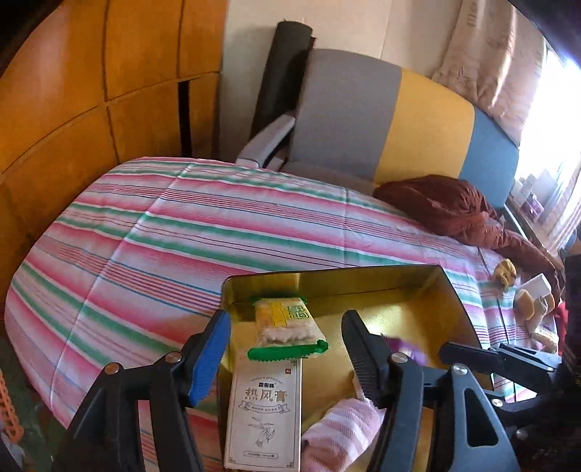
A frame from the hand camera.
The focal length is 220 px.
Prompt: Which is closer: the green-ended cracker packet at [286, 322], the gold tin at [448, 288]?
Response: green-ended cracker packet

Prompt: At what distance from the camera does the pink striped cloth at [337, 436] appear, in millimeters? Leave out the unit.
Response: 121

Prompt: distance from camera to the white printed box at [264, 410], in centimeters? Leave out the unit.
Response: 12.6

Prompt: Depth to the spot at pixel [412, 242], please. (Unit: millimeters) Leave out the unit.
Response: 341

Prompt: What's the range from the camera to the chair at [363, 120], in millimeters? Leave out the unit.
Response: 716

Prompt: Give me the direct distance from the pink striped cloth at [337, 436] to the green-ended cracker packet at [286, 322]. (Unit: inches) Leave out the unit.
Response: 4.0

